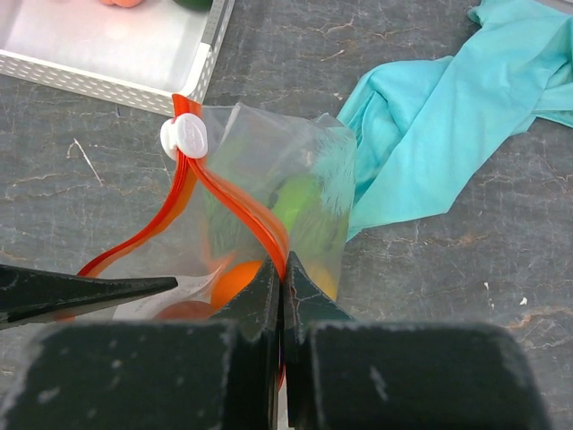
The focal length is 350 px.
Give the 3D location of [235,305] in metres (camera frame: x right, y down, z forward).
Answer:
(-0.013, 0.023, 0.089)

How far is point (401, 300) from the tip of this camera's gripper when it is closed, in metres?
0.297

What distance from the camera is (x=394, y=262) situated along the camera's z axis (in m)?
0.408

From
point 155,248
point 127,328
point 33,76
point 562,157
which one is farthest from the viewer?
point 562,157

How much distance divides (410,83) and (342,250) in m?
0.204

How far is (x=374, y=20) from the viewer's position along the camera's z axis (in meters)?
0.453

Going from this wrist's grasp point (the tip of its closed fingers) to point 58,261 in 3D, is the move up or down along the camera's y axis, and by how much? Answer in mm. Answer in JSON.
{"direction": "down", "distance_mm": 35}

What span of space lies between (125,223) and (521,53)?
509 mm

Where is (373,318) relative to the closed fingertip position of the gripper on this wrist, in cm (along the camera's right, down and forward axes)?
(10.2, 10.0, 24.8)

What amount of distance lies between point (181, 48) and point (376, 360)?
47.9 centimetres

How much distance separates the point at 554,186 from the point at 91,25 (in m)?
0.612

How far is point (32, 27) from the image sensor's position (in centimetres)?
43.3

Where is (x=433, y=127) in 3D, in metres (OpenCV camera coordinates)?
(0.166, -0.099, 0.390)

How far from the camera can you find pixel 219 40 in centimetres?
42.3

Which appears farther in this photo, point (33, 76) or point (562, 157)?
point (562, 157)

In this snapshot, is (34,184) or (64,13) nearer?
(34,184)

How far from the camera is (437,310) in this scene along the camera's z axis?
402 mm

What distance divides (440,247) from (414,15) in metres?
0.304

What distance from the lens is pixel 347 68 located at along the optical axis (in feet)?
1.448

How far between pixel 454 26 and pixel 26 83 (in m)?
0.548

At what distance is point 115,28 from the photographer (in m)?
0.435

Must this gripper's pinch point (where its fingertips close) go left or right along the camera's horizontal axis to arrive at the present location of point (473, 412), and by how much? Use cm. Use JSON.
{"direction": "right", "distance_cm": 1.8}

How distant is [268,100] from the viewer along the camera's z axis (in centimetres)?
43.1

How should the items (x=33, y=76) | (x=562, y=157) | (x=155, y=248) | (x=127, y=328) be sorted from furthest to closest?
1. (x=562, y=157)
2. (x=33, y=76)
3. (x=155, y=248)
4. (x=127, y=328)

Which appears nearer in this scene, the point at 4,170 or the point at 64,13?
the point at 4,170

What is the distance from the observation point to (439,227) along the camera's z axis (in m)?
0.415

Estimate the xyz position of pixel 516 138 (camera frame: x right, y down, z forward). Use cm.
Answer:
(28.9, -9.8, 43.5)
